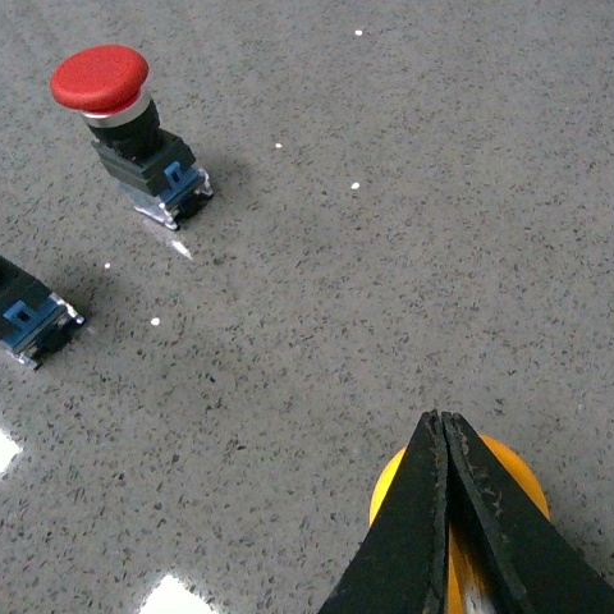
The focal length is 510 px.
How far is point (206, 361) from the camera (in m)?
0.218
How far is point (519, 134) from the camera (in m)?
0.281
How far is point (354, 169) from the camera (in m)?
0.274
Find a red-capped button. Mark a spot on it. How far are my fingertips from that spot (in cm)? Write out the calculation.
Where the fingertips would meet: at (421, 427), depth: about 10.0 cm
Red-capped button: at (101, 79), depth: about 19.7 cm
Ahead = object depth - fingertip depth = 19.7 - 10.0 = 9.7 cm
Right of the fingertips: about -11.7 cm
Down from the fingertips: about -11.3 cm
Distance = sqrt(ahead^2 + right^2 + down^2) = sqrt(9.7^2 + (-11.7)^2 + (-11.3)^2) = 18.9 cm
